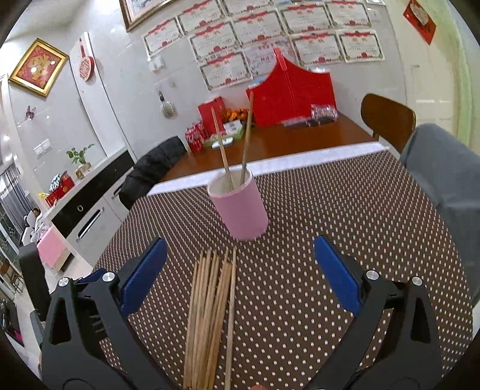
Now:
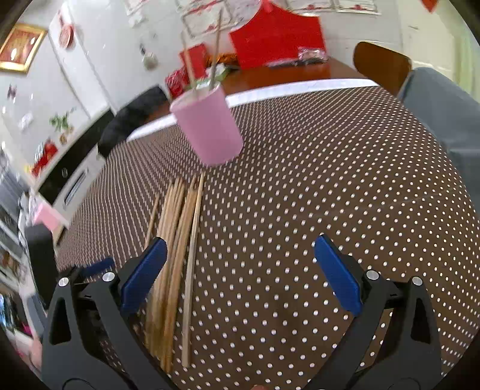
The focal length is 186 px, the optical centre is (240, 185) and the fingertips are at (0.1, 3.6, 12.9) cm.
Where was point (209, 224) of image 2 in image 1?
[244, 292]
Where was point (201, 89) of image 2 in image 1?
[235, 173]
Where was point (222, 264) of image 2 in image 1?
[257, 323]
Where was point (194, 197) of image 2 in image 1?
[229, 269]
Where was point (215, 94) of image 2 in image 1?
[249, 186]
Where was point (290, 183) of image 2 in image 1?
[309, 261]
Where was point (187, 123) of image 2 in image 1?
[225, 207]
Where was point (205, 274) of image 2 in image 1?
[242, 330]
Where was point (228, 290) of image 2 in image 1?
[262, 342]
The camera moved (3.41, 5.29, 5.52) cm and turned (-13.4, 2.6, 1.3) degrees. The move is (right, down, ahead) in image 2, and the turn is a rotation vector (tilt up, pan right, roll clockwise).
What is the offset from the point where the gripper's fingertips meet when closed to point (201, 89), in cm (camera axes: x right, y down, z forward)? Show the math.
Same point in image 1: (235, 173)
Lens distortion: too large to triangulate
Depth: about 25.8 cm
Right of the camera: about -6.1 cm
Down from the camera: about -14.9 cm
From the fingertips = (right, down, depth) - fingertips = (-6.1, -14.9, 25.8) - (0.1, 3.6, 12.9) = (-6.2, -18.5, 12.9) cm
If I closed now, would that point be between the fingertips? no
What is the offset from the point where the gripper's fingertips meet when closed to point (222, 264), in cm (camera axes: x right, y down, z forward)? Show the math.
Same point in image 1: (257, 323)
Lens distortion: too large to triangulate
Depth: about 17.6 cm
Right of the camera: about -1.9 cm
Down from the camera: about 8.0 cm
From the fingertips = (right, down, depth) - fingertips = (-1.9, 8.0, 17.6) - (0.1, 3.6, 12.9) = (-2.0, 4.4, 4.7) cm
If I closed now, would that point be between the fingertips? no
